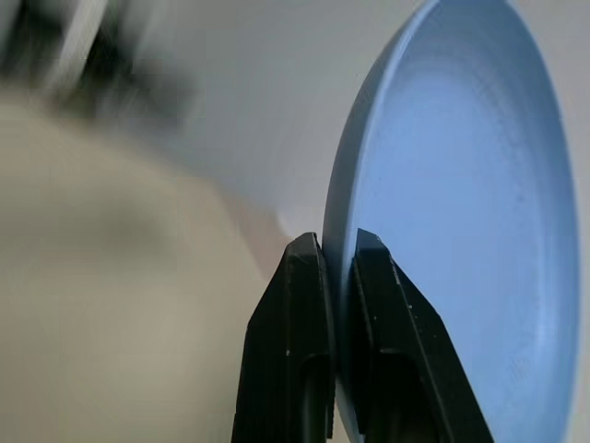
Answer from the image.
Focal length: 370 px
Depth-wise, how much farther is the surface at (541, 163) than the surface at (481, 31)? ~2.2 inches
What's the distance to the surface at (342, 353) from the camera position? ~2.8 inches
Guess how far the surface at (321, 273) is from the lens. ~2.8 inches
